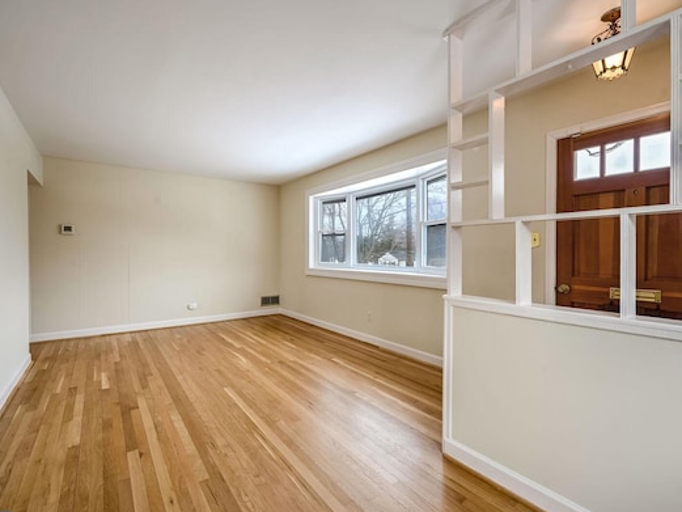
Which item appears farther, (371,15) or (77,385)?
(77,385)

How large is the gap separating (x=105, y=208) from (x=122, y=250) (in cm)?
65

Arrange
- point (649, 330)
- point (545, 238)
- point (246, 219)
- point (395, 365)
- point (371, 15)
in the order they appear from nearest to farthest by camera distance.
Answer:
point (649, 330), point (371, 15), point (545, 238), point (395, 365), point (246, 219)

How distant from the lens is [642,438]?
1288 millimetres

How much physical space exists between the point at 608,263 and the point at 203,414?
10.2 ft

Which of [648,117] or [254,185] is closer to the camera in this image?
[648,117]

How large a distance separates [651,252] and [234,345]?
4.17 metres

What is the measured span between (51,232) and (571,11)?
19.4 ft

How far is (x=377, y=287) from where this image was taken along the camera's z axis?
4.27 metres

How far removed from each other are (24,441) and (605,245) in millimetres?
4124

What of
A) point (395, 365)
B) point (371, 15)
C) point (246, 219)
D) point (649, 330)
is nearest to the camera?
point (649, 330)

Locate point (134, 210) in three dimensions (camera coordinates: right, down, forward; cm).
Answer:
(-317, -70, 503)

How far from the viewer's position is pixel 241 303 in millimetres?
6016

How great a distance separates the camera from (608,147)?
2.34 m

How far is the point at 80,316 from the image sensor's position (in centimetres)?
463

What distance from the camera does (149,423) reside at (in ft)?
7.59

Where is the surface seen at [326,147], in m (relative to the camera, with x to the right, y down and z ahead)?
(-0.19, -1.37, 4.19)

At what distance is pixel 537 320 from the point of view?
161 cm

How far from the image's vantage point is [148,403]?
262cm

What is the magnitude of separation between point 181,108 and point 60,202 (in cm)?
288

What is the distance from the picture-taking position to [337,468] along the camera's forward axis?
6.06 feet

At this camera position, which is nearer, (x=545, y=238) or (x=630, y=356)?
(x=630, y=356)

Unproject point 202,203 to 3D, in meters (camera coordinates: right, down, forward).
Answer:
(-2.37, -0.89, 5.62)
